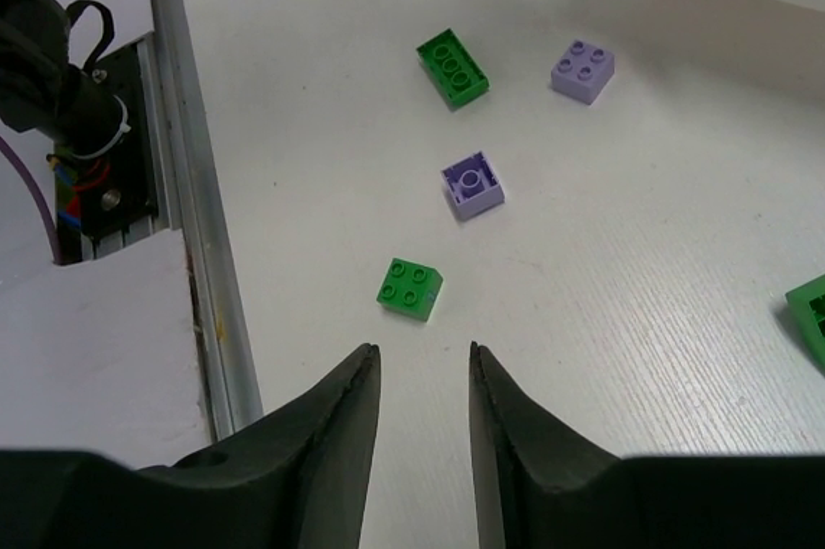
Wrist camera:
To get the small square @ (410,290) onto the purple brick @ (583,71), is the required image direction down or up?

Up

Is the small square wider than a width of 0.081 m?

No

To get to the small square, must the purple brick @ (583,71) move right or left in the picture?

Left

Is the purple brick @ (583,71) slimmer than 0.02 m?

No

